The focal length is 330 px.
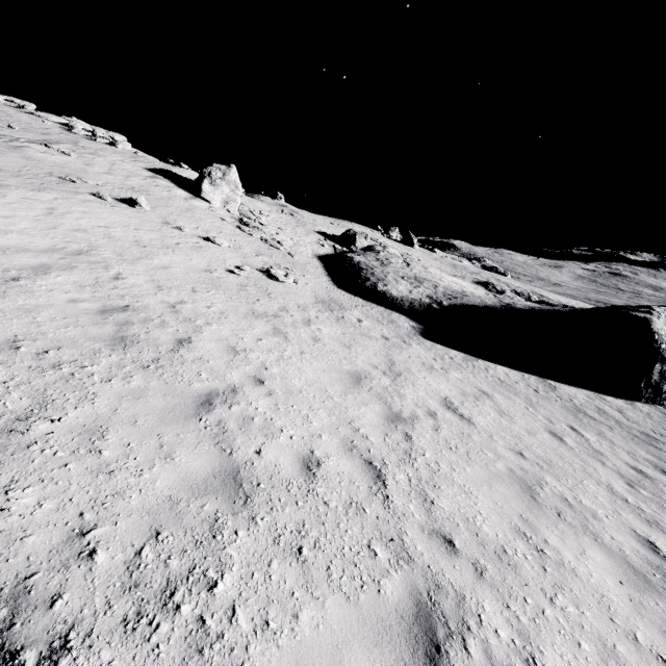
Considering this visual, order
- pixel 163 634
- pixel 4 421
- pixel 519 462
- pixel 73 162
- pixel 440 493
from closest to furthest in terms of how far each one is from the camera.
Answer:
pixel 163 634 → pixel 4 421 → pixel 440 493 → pixel 519 462 → pixel 73 162

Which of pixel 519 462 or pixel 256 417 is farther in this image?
pixel 519 462

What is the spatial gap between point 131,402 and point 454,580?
4.78 metres

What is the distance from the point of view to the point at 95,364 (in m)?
5.47

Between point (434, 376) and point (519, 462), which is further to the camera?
point (434, 376)

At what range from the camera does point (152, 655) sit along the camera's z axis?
2.38m

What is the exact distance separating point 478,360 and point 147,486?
14.9 m

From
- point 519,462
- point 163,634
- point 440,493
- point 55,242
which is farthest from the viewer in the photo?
point 55,242

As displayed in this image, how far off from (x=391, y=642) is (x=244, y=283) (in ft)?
40.8

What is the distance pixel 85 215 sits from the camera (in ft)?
43.8

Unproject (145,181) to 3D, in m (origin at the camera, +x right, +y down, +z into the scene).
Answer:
(-12.33, -9.94, 21.86)

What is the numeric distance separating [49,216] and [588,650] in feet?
55.7

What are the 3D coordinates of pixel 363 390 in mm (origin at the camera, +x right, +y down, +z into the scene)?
(730, 1373, 7918)

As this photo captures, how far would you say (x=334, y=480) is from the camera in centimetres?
467

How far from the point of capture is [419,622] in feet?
10.3

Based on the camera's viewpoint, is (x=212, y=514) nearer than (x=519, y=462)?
Yes

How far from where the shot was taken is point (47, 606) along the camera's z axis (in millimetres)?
2467

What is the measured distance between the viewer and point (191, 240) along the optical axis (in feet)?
52.7

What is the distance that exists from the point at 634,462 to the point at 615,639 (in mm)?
7683

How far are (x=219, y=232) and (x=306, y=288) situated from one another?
699 centimetres

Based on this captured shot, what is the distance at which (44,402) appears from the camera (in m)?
4.37

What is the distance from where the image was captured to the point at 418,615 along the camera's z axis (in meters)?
3.22

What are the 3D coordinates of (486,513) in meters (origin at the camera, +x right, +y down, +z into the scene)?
(2.31, 2.72, 5.02)
